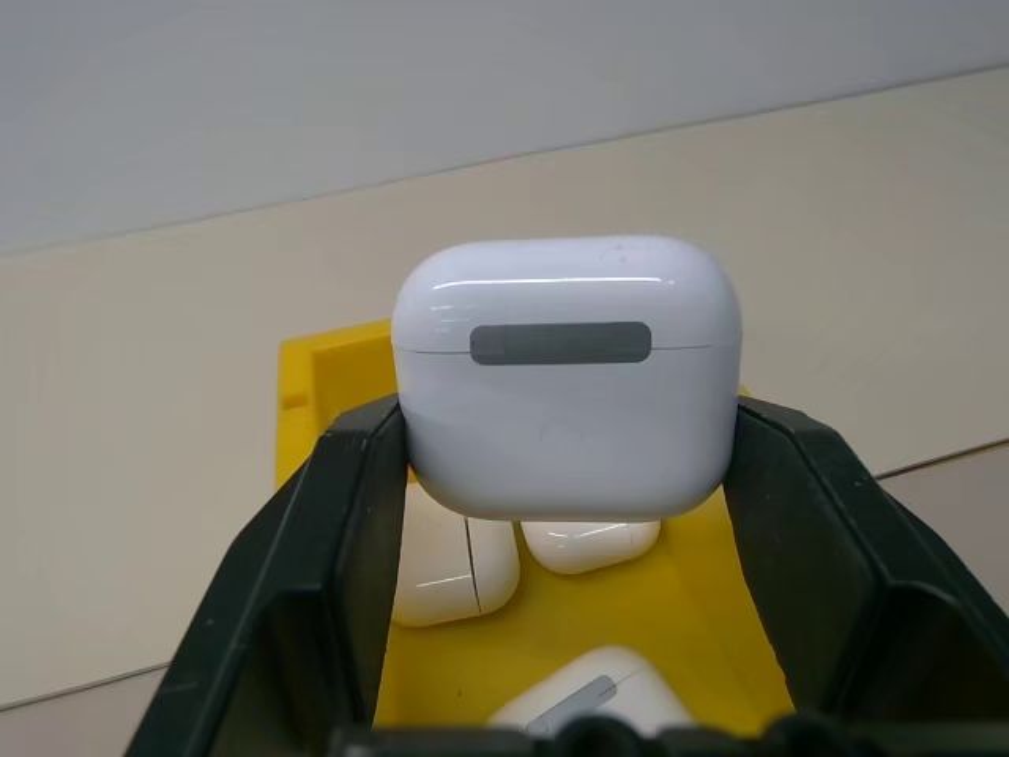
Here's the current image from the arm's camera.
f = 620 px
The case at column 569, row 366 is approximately 4.7 cm in width.
